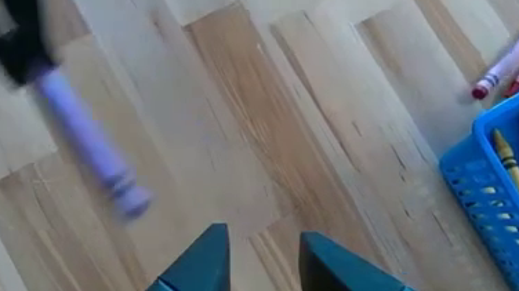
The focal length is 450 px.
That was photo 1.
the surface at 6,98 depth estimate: 22.3 cm.
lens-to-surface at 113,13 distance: 24.4 cm.
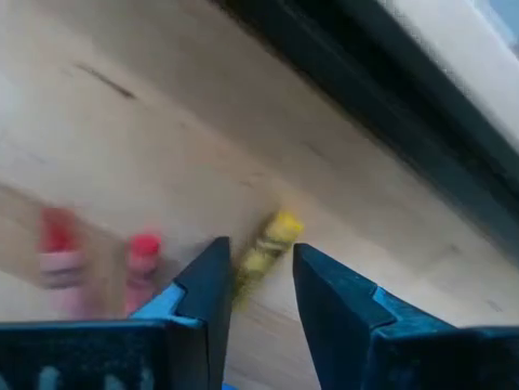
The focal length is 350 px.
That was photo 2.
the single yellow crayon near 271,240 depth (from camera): 10.9 cm.
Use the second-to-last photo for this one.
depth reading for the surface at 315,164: 24.6 cm.
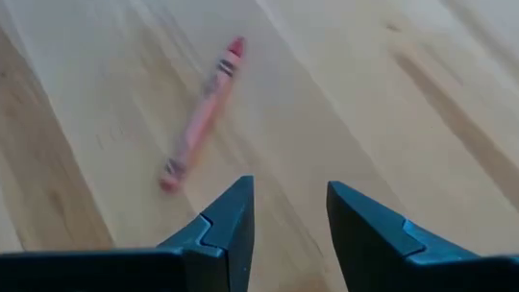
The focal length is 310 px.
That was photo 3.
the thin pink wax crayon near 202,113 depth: 17.3 cm.
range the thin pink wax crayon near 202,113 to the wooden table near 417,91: 11.7 cm.
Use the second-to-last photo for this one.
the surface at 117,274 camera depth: 10.6 cm.
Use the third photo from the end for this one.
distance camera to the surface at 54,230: 21.3 cm.
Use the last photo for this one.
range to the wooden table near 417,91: 16.2 cm.
